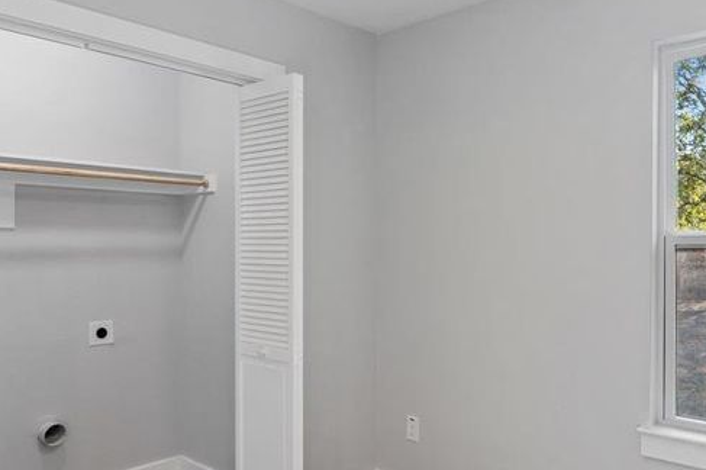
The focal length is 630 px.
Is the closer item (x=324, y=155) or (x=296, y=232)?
(x=296, y=232)

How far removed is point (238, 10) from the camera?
9.61 feet

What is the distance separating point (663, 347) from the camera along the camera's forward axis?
246 centimetres

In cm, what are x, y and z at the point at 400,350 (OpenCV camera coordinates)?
(27, 63, 342)

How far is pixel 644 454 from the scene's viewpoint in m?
2.43

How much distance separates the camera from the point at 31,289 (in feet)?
10.6

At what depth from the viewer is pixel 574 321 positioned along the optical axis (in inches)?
105

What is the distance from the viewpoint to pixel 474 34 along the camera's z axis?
3.09 metres

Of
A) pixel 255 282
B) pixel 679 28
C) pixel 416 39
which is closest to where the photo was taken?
pixel 679 28

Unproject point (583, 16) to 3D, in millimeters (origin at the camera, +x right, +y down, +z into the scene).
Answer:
(982, -923, 2674)

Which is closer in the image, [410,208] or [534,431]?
[534,431]

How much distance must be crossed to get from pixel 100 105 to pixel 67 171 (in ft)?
1.95

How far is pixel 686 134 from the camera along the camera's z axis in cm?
246

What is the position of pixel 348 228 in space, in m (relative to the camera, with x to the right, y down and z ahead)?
(-0.02, -0.03, 3.42)

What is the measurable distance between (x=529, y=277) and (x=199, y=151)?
1.99 metres

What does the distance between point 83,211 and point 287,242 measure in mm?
1374

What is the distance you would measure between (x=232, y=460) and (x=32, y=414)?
1.03 m

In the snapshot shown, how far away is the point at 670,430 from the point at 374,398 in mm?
1605

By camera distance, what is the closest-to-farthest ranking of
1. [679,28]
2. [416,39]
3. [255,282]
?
[679,28] → [255,282] → [416,39]

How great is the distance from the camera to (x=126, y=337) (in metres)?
3.56

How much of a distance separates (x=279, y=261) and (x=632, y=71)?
1.65 metres

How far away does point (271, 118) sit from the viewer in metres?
2.78

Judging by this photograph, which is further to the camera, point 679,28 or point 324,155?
point 324,155
